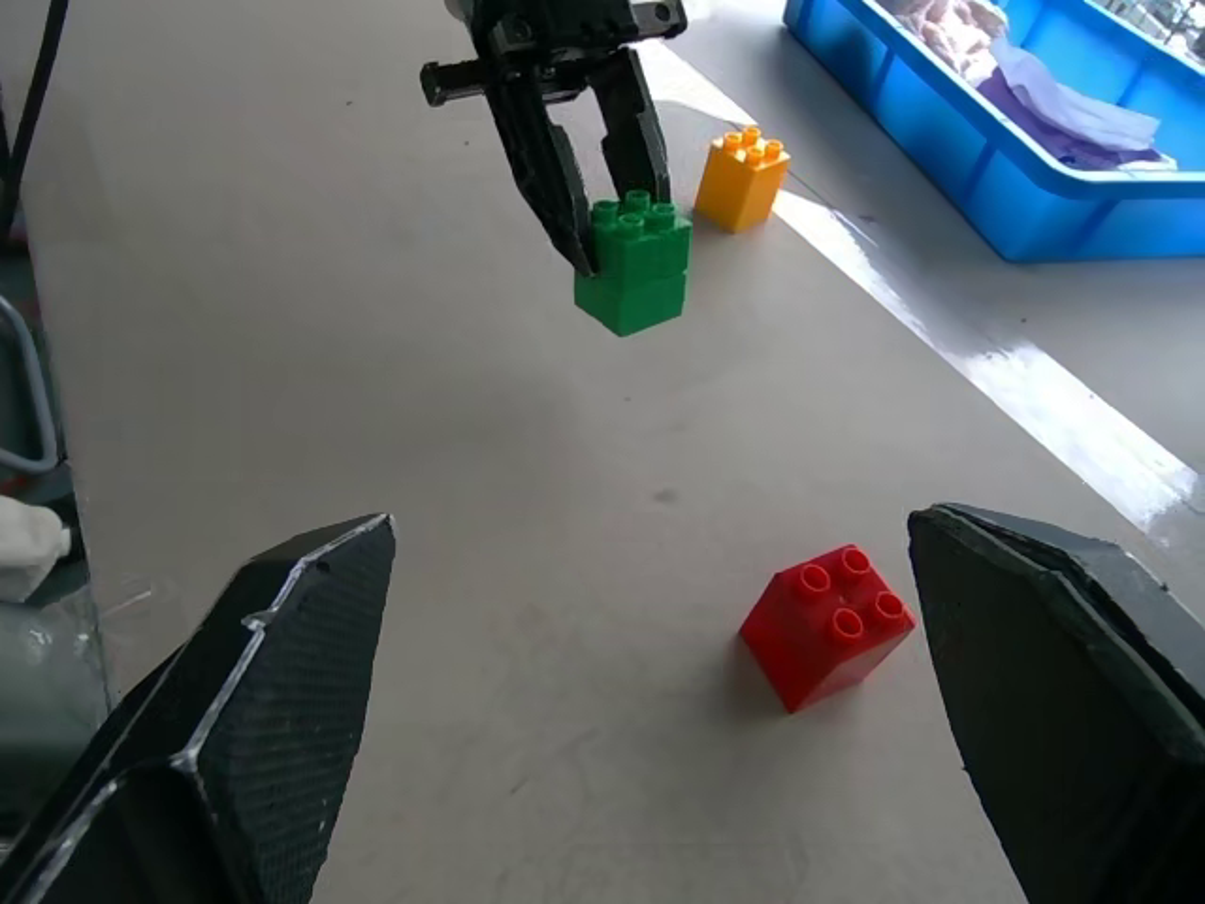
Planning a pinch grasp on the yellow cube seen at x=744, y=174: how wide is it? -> 3.9 cm.
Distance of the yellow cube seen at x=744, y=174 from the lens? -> 35.2 cm.
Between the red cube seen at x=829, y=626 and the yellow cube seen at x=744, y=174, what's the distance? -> 23.9 cm.
